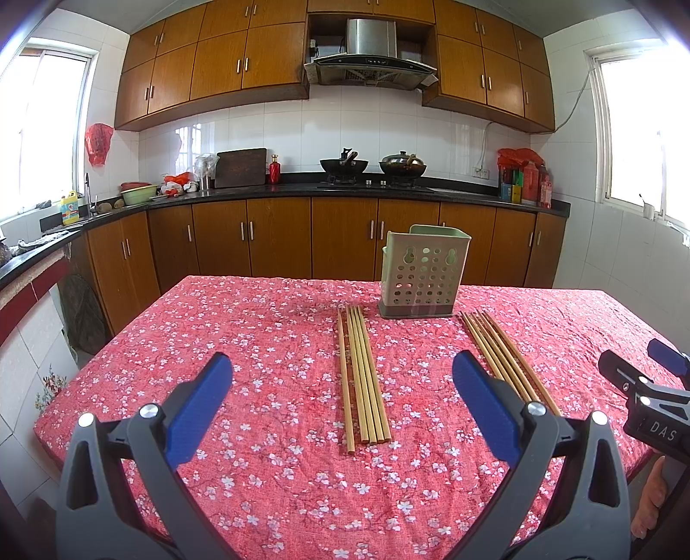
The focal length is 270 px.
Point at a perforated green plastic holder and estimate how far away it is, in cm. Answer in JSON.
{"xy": [423, 276], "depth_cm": 40.4}
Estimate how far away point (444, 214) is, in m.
1.497
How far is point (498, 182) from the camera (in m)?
1.949
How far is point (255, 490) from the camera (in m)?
0.158
